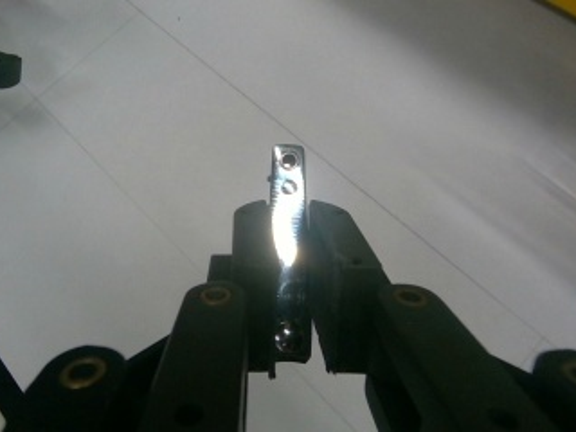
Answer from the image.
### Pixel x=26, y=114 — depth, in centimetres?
roughly 23.9 cm

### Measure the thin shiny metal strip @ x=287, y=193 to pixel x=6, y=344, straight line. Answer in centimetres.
roughly 19.9 cm

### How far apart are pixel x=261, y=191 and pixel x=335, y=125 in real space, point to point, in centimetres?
roughly 5.8 cm

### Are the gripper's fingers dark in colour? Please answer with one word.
Yes

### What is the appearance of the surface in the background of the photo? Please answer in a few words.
Pale surface with thin lines

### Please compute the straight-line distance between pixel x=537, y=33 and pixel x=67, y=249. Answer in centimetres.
roughly 30.0 cm

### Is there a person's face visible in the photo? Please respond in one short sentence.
No, there is no face visible in the photo.

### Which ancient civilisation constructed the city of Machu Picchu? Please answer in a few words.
The Inca civilisation

